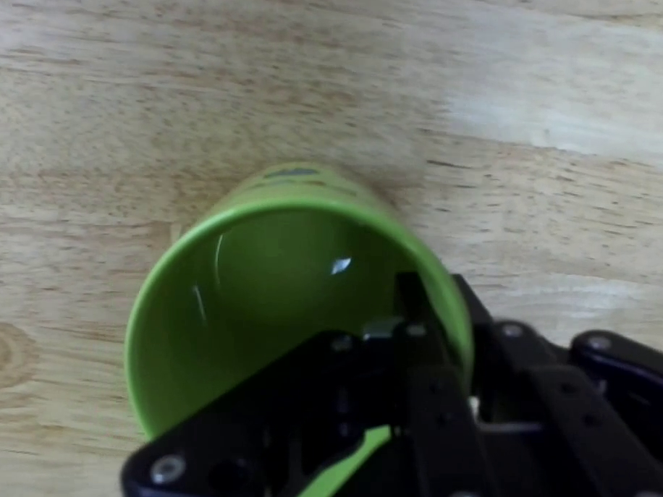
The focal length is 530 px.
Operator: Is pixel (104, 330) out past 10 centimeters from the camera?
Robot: yes
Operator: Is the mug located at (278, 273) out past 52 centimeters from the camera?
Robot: no
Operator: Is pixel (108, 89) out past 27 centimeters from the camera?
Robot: no
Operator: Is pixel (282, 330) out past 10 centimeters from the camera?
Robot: yes
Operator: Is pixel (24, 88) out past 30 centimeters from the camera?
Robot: no
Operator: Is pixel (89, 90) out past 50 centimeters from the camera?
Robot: no
